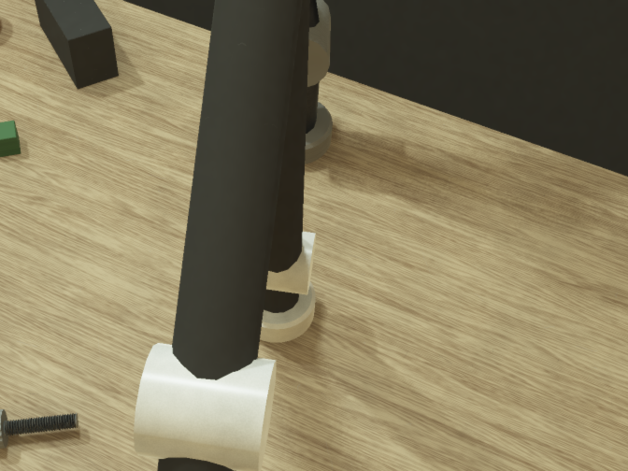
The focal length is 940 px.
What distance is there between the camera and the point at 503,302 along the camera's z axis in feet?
3.535

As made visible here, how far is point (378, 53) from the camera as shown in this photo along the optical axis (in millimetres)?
1620

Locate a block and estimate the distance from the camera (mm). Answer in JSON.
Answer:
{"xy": [5, 138], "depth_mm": 1153}

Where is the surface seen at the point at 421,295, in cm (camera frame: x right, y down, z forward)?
(12.2, 6.9, 107.7)

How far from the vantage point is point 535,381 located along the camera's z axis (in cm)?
101.5

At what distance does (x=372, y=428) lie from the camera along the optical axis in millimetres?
970

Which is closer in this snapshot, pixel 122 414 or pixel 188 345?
pixel 188 345

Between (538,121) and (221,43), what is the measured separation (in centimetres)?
113.7

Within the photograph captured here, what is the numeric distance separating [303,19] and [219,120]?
5.00 inches

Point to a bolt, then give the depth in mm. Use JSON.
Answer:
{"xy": [22, 426], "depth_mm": 922}

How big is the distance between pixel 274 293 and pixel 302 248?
0.220 feet

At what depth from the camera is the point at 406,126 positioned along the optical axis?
124.5 centimetres

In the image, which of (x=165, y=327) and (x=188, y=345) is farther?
(x=165, y=327)

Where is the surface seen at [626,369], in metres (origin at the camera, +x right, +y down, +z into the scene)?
(0.339, 0.146, 1.031)

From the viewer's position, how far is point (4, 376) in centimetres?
98.3

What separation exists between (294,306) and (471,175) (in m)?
0.324

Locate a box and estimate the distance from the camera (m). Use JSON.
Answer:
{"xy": [79, 39], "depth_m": 1.199}

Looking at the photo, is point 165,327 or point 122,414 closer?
point 122,414

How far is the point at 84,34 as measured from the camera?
1199 millimetres

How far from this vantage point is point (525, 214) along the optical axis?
3.809ft
